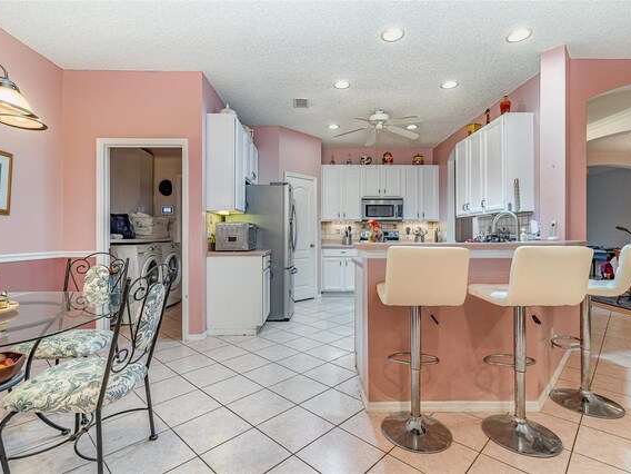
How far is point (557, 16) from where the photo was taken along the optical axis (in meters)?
2.43

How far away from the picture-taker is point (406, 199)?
6.07 meters

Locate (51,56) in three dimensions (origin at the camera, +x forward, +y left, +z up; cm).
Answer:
(313, 250, 171)

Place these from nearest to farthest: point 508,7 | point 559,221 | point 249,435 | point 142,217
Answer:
point 249,435 < point 508,7 < point 559,221 < point 142,217

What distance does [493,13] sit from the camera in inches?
95.0

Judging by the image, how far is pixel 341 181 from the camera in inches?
238

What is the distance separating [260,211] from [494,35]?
3031 millimetres

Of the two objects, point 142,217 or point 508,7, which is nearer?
point 508,7

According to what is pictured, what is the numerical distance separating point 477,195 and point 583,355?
232 centimetres

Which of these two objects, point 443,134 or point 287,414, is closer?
point 287,414

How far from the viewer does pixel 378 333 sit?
6.82ft

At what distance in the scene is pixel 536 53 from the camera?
9.70 feet

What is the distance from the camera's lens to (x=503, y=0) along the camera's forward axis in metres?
2.28

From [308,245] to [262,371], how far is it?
2.92m

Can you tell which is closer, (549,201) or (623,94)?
(549,201)

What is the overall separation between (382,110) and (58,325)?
13.6 feet

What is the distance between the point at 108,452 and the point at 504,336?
2378 mm

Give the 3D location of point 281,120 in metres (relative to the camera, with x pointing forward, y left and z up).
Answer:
(4.88, 0.51, 1.74)

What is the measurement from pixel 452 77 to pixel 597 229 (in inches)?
360

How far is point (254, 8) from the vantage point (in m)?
2.41

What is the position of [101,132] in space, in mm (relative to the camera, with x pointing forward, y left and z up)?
(3393, 2201, 1070)

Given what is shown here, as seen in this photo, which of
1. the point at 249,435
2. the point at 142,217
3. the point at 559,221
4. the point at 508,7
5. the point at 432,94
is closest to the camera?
the point at 249,435

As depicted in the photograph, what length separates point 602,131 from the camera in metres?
4.94
